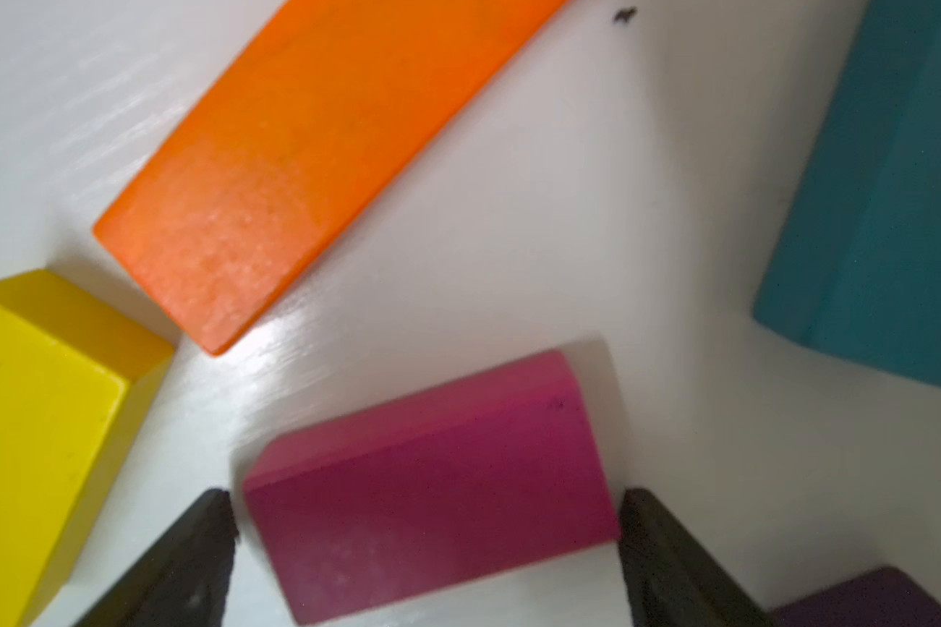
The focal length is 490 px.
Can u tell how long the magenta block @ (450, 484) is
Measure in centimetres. 5.8 cm
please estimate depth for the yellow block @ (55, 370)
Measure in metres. 0.080 m
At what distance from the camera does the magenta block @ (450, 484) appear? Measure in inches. 3.2 in
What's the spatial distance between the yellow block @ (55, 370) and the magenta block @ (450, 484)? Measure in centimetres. 6.8 cm
